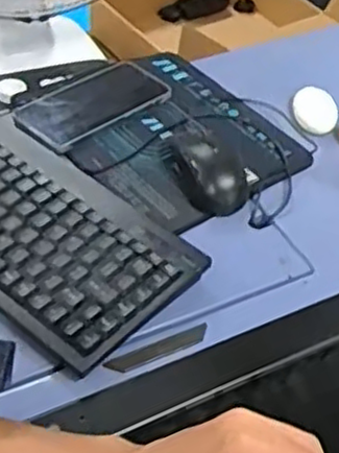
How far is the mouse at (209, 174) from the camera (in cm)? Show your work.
Edge pixels: (209, 133), (209, 215)
True span across the view ~ 7.5 cm
Span in pixels = 215 - 133 = 82 px
Focal length ~ 750 px
Distance = focal length * true span / span in pixels = 750 * 7.5 / 82 = 68.6 cm
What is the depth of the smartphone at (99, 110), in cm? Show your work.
Edge pixels: (31, 136), (149, 74)
True span across the view ~ 13.5 cm
Span in pixels = sqrt((149 - 31)**2 + (136 - 74)**2) = 133 px
Distance = focal length * true span / span in pixels = 750 * 13.5 / 133 = 76.1 cm
